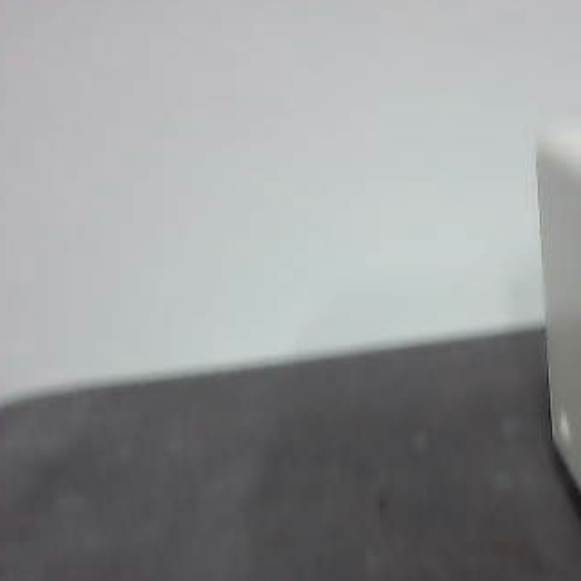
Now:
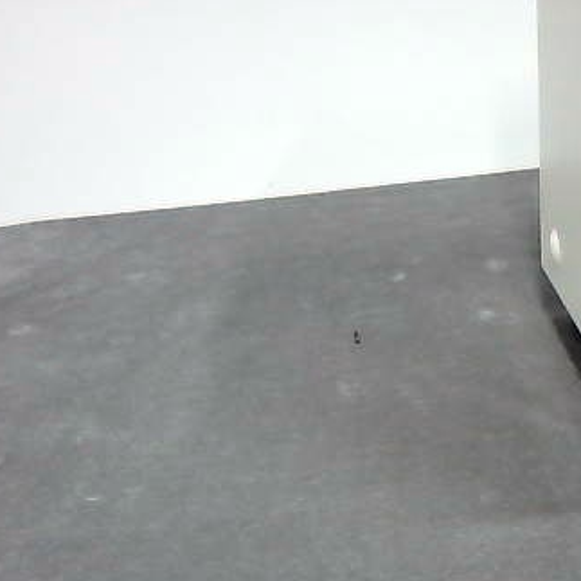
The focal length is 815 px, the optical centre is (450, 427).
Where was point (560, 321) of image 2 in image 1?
[572, 490]
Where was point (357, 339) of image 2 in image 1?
[383, 507]
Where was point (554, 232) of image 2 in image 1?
[564, 417]
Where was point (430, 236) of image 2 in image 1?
[448, 398]
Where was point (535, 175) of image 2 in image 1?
[542, 338]
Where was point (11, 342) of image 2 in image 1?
[60, 514]
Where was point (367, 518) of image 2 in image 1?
out of view
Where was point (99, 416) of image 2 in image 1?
out of view
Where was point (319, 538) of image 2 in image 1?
out of view
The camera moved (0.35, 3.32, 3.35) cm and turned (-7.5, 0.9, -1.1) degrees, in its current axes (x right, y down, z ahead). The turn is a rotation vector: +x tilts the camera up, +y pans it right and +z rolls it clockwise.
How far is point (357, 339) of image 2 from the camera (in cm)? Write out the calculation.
Same point in image 1: (383, 507)
Lens distortion: small
Without the rotation = (383, 507) rotated by (7.5, -0.9, 1.1) degrees = (370, 399)
Parallax in y = 399 − 339 = 60 px
Pixels from centre = 399 − 427 = -28 px
Depth = (focal length × move down − pixels from centre × move ahead) / parallax = (815 × 3.32 − (-28) × 3.35) / 60 = (2705.8 − (-93.8)) / 60 = 2799.6 / 60 = 46.7 cm
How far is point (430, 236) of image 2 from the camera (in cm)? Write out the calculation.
Same point in image 1: (448, 398)
Lens distortion: small
Without the rotation = (448, 398) rotated by (7.5, -0.9, 1.1) degrees = (437, 290)
Parallax in y = 290 − 236 = 54 px
Pixels from centre = 290 − 427 = -137 px
Depth = (focal length × move down − pixels from centre × move ahead) / parallax = (815 × 3.32 − (-137) × 3.35) / 54 = (2705.8 − (-458.95)) / 54 = 3164.75 / 54 = 58.6 cm
